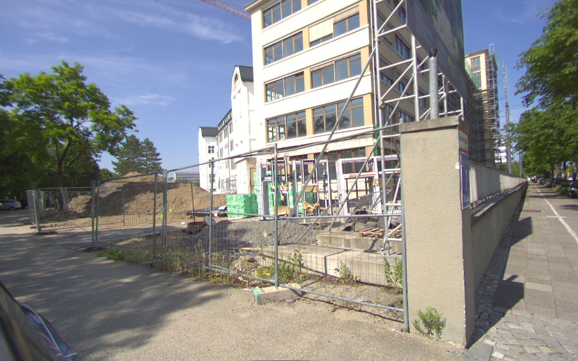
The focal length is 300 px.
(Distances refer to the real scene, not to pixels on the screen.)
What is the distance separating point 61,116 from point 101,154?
3.84 metres

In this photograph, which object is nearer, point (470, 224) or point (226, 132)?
point (470, 224)

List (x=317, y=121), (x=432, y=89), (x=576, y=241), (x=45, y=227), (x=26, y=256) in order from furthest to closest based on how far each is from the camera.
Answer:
(x=317, y=121) → (x=45, y=227) → (x=26, y=256) → (x=576, y=241) → (x=432, y=89)

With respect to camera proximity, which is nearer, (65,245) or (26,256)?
(26,256)

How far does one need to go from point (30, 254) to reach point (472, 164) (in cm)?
1112

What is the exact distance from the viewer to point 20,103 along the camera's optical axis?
2266 centimetres

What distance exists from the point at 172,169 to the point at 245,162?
38137 millimetres

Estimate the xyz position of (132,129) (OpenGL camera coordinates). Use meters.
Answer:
(-12.72, 4.05, -25.03)

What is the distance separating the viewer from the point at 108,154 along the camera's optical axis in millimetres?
22051

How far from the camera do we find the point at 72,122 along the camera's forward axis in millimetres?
21850

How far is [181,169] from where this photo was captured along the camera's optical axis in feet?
19.5

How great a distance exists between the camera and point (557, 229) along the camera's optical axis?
830 cm

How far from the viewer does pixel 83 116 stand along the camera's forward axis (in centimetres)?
2501

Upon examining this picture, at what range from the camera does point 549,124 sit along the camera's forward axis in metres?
19.4

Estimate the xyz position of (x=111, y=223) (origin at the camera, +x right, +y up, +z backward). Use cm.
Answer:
(-1026, -251, -1778)

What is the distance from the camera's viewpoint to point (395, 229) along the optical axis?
6.46 meters

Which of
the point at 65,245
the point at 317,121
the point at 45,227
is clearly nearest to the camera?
the point at 65,245

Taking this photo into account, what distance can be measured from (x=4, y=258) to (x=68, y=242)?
3239 mm

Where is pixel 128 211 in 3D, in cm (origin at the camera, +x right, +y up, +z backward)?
(-1133, -228, -2189)

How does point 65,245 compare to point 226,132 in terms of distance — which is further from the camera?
point 226,132

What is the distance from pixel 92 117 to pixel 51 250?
15.6 m

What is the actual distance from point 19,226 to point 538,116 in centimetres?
3251

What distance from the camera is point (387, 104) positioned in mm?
4365
